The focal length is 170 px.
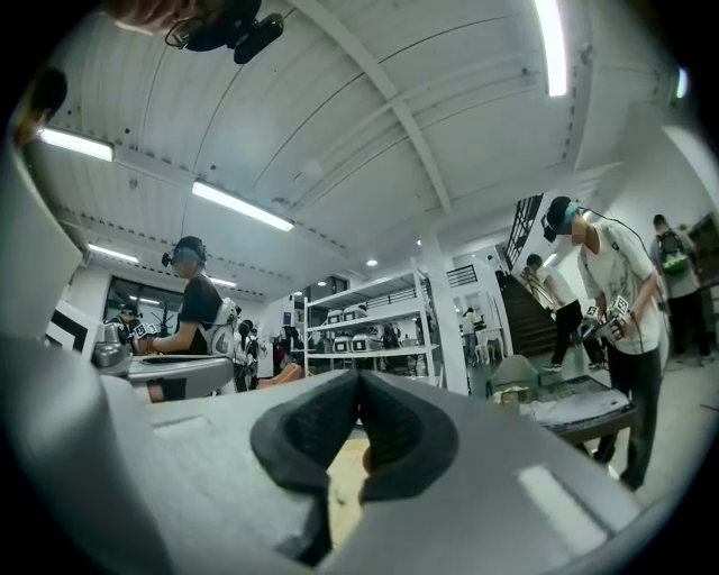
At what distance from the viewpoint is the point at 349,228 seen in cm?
275.0

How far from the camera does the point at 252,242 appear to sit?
106.10 inches

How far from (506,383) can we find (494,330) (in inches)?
95.97

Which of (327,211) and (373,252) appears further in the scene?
(373,252)

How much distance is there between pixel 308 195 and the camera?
1.991m

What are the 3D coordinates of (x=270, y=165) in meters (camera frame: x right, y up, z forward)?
(-1.002, 1.314, 1.487)

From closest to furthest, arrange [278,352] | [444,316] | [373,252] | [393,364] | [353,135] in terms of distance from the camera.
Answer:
[353,135] < [444,316] < [393,364] < [373,252] < [278,352]

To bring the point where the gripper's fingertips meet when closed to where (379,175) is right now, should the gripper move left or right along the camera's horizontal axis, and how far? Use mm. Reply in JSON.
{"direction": "right", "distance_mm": 218}

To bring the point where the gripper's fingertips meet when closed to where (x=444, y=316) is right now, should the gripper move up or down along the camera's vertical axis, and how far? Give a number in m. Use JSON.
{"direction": "down", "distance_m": 0.340}

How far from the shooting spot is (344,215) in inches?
95.52

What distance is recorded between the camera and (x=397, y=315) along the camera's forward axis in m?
1.937

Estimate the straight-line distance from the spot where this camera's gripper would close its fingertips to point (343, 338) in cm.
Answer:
257.7

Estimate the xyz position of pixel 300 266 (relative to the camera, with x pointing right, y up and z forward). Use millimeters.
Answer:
(-1438, 439, 3826)

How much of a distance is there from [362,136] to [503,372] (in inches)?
108.05

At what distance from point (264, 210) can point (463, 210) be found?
2.642 m

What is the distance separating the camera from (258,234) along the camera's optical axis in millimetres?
2536

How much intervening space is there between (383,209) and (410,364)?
246.3 centimetres

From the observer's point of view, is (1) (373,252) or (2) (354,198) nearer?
(2) (354,198)

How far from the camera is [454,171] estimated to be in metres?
1.726

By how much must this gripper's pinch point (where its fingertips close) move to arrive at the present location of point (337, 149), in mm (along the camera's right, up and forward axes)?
(-241, 1453, 1353)

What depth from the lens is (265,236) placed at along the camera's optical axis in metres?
2.626

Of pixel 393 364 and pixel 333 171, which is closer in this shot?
pixel 333 171

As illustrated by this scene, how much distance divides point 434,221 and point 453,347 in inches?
71.93

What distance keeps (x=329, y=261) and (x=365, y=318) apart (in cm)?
192.2

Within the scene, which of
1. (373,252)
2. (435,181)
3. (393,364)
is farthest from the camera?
(373,252)

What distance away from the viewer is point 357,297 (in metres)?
2.692

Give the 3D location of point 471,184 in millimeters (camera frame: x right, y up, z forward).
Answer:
(1529, 1405, 1904)
